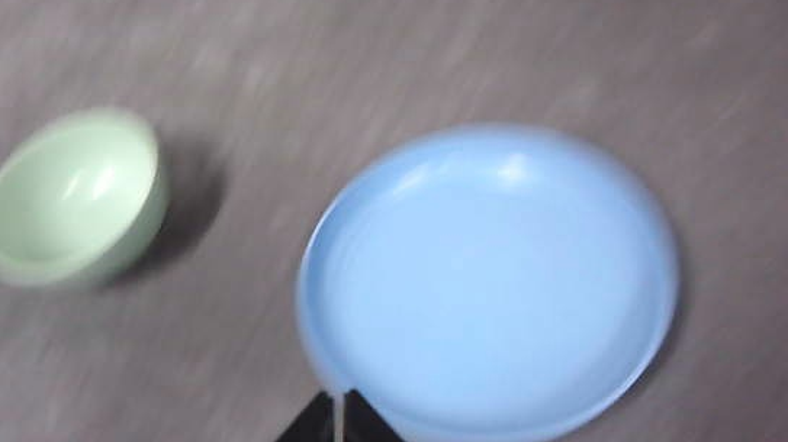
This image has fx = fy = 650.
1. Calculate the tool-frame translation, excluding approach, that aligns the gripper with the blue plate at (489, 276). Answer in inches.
3.5 in to the right / 3.0 in down
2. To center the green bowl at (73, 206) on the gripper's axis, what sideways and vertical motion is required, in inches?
7.9 in to the left / 2.9 in down
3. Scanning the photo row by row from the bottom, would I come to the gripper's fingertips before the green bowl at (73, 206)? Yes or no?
Yes
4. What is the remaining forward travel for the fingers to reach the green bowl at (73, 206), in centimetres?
37.6 cm
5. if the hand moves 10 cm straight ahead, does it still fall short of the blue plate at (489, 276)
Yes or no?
Yes
